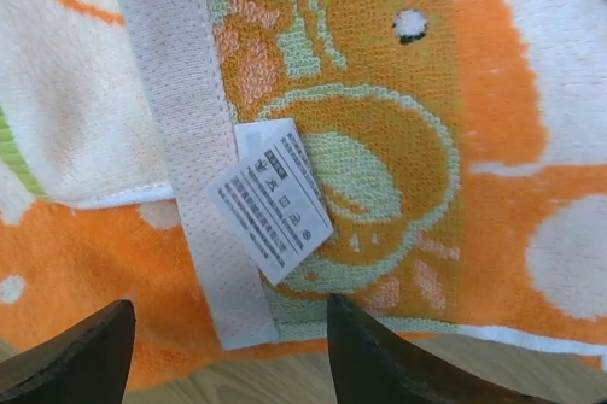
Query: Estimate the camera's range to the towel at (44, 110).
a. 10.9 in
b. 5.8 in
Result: b.
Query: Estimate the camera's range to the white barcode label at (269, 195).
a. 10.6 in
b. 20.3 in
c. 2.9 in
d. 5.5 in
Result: d.
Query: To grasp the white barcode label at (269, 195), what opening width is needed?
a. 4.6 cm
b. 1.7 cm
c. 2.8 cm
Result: c.
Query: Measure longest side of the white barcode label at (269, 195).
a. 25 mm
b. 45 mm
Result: b.
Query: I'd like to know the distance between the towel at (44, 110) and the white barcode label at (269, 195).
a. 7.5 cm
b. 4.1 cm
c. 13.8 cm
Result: a.
